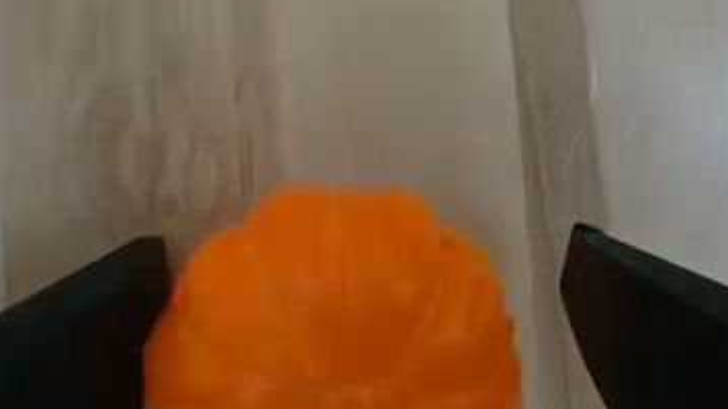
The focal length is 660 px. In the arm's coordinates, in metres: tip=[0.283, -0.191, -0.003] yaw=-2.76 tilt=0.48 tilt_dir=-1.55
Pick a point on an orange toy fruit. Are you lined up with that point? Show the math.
Orange toy fruit: pixel (336, 362)
Spot straight below the gripper: (359, 261)
Gap right in the image ≈ -0.009 m
Gap up in the image ≈ -0.010 m
Image right, in the arm's axes = (cos(yaw), sin(yaw)) = (cos(-2.76), sin(-2.76)) = (-0.928, -0.372)
Image up, in the arm's axes = (-sin(yaw), cos(yaw)) = (0.372, -0.928)
Move = gap right × image right + gap up × image up = -0.009 × (-0.928, -0.372) + (-0.010) × (0.372, -0.928) = (0.005, 0.013) m
Goal = tip + move = (0.283, -0.191) + (0.005, 0.013) = (0.288, -0.178) m
Distance to move = √(0.005² + 0.013²) = 0.014 m
Lined up (within 0.02 m)? 0.014 < 0.02, so yes
